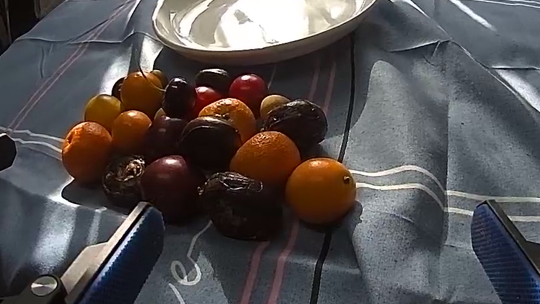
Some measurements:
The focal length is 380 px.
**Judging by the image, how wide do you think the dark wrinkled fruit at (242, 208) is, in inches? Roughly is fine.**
2

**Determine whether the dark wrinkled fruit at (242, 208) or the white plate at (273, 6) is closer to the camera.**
dark wrinkled fruit

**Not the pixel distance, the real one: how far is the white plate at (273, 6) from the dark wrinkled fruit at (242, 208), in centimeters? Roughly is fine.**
29

